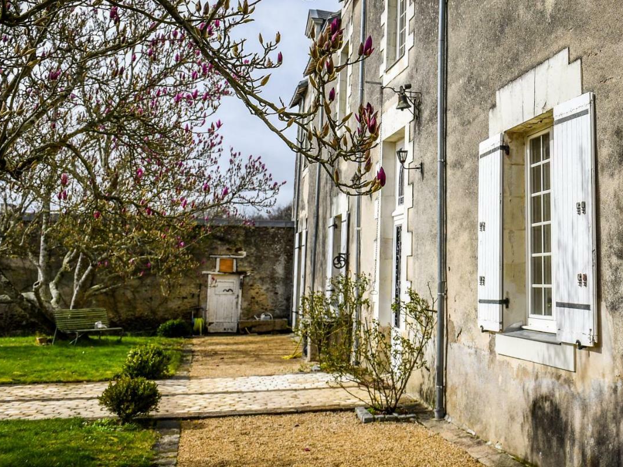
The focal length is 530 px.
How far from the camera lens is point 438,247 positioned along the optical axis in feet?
18.5

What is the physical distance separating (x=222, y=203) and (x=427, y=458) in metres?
8.43

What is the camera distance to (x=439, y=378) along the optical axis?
548 centimetres

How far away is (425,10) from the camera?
643 cm

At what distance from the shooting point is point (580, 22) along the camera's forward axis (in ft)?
12.0

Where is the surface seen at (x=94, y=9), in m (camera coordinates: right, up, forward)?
(-2.11, 2.19, 5.25)

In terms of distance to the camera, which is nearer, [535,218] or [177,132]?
[535,218]

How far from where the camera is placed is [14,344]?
12.4 metres

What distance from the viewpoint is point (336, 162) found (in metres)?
10.5

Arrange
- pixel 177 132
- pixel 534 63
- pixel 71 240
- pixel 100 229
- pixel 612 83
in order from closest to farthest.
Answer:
pixel 612 83, pixel 534 63, pixel 177 132, pixel 100 229, pixel 71 240

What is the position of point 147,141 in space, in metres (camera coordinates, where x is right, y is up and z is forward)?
(-1.70, 0.95, 5.57)

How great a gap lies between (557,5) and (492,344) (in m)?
2.74

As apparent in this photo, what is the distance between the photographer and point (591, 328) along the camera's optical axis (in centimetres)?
339

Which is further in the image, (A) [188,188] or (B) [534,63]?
(A) [188,188]

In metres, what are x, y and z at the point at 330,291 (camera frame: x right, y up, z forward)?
(0.35, -1.06, 9.77)

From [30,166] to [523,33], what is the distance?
4.35 metres

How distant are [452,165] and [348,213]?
3914 millimetres

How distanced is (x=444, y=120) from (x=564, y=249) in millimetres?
2470

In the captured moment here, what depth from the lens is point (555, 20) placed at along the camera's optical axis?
3936 millimetres

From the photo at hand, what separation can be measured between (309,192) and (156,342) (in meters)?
5.20

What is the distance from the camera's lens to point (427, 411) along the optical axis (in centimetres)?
564

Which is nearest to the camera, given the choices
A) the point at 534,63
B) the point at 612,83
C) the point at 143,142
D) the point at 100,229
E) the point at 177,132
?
the point at 612,83

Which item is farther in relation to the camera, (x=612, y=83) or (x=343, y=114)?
(x=343, y=114)
